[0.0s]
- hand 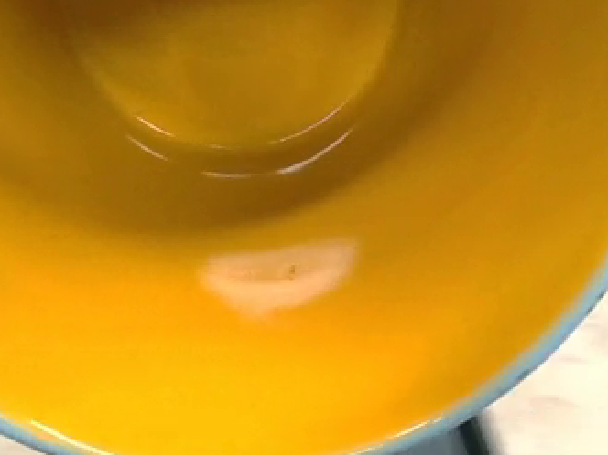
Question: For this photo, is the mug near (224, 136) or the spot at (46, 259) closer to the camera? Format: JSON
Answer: {"answer": "spot at (46, 259)"}

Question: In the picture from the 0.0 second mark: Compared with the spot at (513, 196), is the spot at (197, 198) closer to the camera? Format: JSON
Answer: {"answer": false}

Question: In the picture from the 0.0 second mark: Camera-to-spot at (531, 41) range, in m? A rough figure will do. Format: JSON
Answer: {"answer_m": 0.09}

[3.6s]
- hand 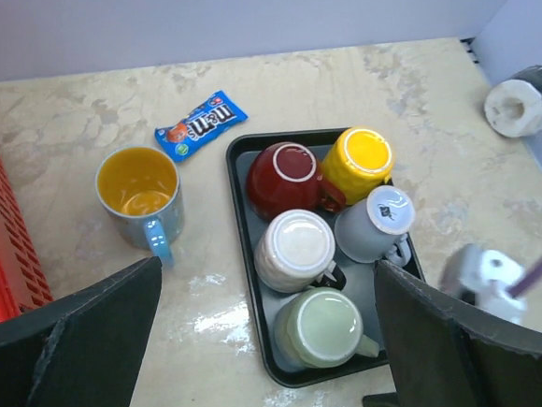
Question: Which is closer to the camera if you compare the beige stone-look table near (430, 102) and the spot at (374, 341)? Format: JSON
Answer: {"answer": "spot at (374, 341)"}

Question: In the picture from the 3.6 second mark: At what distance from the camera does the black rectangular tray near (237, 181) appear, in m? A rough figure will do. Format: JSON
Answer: {"answer_m": 0.52}

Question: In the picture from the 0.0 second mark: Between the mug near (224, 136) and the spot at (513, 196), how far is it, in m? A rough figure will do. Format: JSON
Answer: {"answer_m": 0.07}

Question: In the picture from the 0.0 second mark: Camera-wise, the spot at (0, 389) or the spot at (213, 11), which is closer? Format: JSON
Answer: {"answer": "spot at (0, 389)"}

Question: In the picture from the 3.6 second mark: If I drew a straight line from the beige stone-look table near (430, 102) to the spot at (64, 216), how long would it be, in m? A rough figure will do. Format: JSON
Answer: {"answer_m": 0.62}

